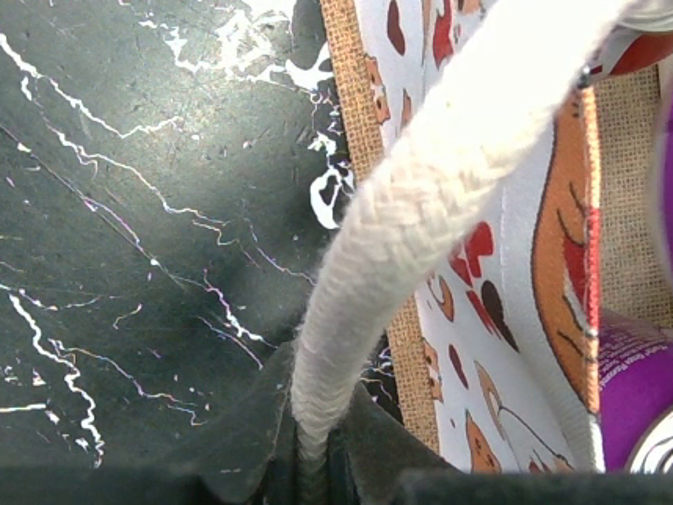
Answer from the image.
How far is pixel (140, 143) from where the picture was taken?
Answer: 21.7 cm.
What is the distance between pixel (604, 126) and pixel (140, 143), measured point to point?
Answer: 17.6 cm.
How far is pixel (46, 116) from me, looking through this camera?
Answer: 21.0 cm.
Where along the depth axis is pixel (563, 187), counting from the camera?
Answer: 9.3 cm.
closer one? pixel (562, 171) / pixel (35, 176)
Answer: Pixel (562, 171).
